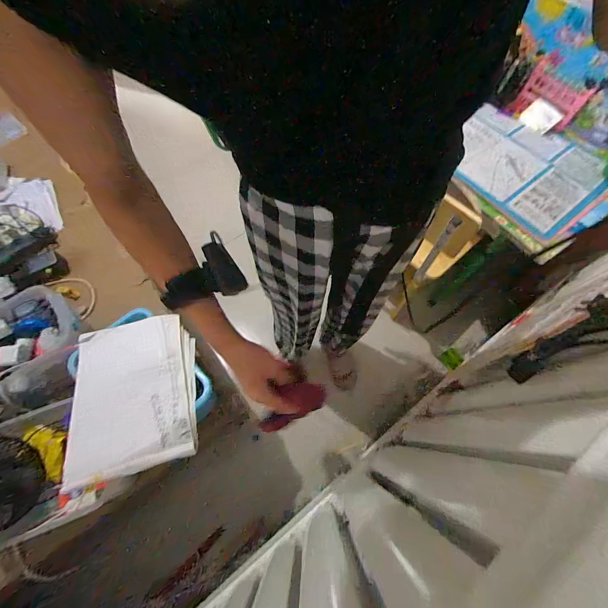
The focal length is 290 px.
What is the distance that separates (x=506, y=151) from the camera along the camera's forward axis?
2.728 ft

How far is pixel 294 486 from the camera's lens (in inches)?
39.14

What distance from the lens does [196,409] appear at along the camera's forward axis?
557 mm

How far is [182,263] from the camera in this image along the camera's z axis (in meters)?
0.36

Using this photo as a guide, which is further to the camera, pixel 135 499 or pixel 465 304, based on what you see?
pixel 465 304

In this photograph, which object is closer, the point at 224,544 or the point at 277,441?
the point at 224,544

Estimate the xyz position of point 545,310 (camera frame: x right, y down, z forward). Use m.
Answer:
(0.674, 0.018, 0.808)

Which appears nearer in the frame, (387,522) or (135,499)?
(387,522)

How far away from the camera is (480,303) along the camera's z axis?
1.09 m

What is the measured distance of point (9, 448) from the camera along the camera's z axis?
1.838ft

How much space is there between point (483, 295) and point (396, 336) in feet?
1.17

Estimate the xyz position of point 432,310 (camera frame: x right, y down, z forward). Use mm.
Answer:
(534, 29, 1208)

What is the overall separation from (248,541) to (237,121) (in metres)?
1.06

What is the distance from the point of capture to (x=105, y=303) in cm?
86.4

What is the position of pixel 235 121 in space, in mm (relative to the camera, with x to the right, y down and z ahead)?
(-66, -177, 281)

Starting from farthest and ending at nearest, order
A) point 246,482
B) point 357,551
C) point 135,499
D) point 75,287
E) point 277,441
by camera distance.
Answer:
point 277,441 → point 246,482 → point 75,287 → point 135,499 → point 357,551

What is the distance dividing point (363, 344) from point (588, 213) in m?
0.78

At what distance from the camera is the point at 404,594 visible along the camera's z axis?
0.47 metres

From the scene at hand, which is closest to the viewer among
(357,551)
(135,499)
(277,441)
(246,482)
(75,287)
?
(357,551)

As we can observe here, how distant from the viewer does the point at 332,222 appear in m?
0.34

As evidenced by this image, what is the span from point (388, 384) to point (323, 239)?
3.049 feet

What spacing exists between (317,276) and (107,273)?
810mm

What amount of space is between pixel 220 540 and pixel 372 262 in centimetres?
90.3
